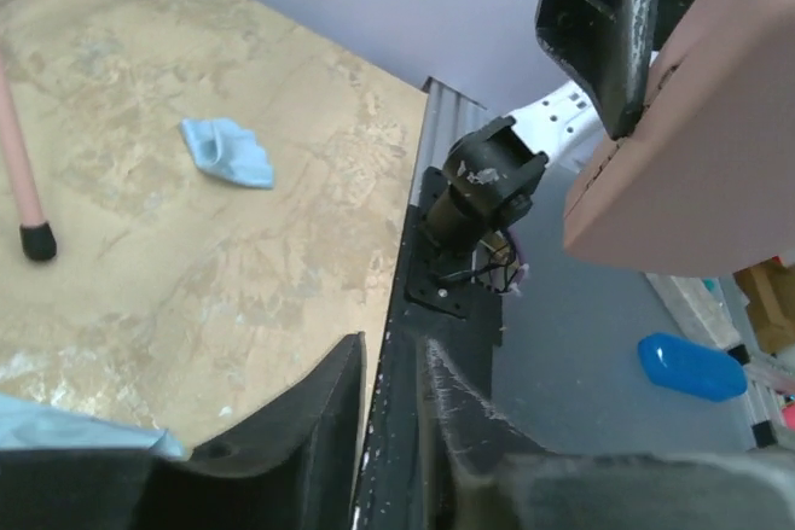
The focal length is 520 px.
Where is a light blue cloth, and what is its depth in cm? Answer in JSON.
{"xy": [230, 157], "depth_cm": 49.2}
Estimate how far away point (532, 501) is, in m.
0.031
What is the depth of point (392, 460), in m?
0.409
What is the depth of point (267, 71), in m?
0.601
